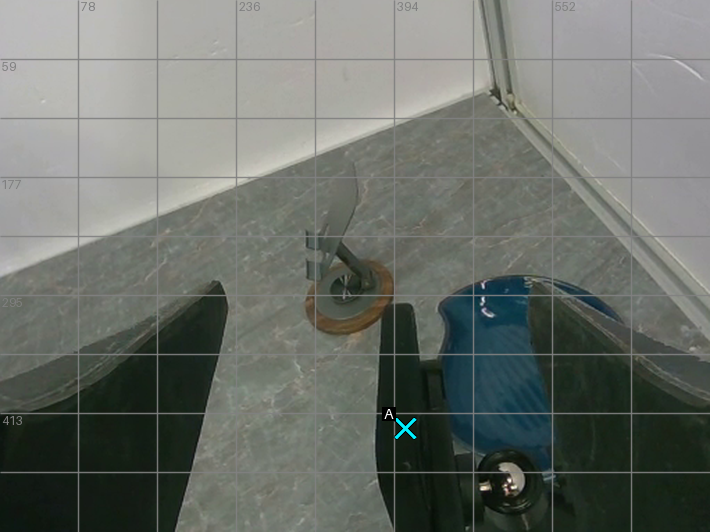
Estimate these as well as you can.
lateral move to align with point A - Right by 10 mm.
